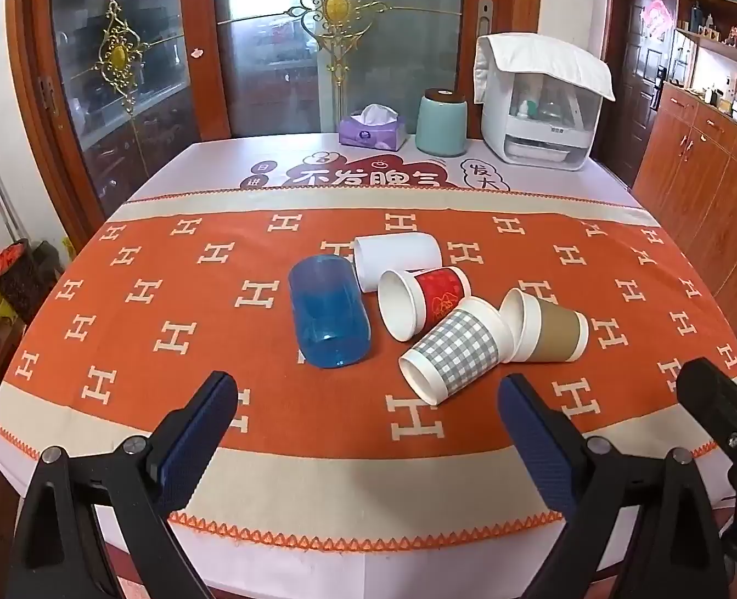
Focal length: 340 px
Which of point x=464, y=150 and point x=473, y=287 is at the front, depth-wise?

Point x=473, y=287.

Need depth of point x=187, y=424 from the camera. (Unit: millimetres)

81 mm.

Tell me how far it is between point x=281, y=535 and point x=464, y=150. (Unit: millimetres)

798 mm.

